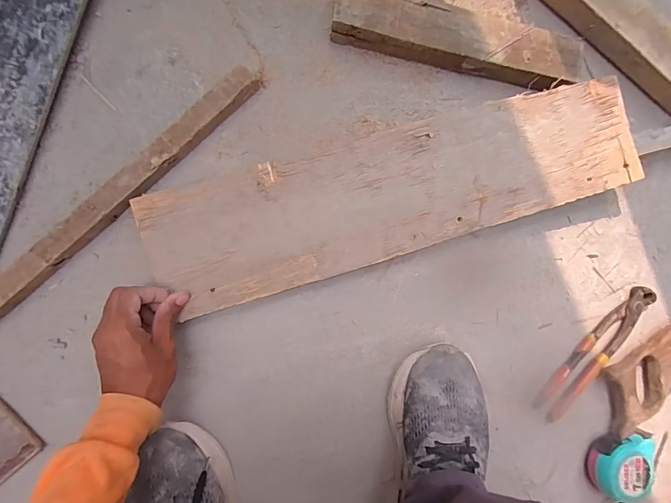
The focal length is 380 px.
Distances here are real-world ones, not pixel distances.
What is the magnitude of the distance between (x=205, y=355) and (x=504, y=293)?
384mm

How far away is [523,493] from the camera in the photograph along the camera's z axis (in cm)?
48.0

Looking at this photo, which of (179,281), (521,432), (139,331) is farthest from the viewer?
(521,432)

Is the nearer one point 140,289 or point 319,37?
point 140,289

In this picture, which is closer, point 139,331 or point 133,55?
point 139,331

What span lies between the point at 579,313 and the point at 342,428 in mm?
348

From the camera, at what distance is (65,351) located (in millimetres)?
445

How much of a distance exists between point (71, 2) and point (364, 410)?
561mm

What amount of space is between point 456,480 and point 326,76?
0.484 m

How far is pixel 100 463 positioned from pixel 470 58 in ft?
1.830

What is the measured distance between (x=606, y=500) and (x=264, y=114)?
2.175 ft

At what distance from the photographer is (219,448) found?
0.455 m

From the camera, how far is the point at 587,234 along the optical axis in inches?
19.60

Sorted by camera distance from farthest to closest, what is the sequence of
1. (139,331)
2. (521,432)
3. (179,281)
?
(521,432) → (179,281) → (139,331)

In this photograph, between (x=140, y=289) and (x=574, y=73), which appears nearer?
(x=140, y=289)

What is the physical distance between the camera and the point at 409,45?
1.462 feet

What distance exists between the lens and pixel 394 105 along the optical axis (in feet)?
1.562

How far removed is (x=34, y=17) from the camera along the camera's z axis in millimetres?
407

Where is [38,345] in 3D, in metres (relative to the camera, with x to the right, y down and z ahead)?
(-0.340, 0.108, 0.442)

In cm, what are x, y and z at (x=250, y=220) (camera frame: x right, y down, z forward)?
(-9.6, -3.4, 43.4)

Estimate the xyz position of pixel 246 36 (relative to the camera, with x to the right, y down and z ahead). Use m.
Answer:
(-0.105, -0.254, 0.457)

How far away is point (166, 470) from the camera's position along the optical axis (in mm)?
396

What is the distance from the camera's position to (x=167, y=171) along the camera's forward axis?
1.432 feet
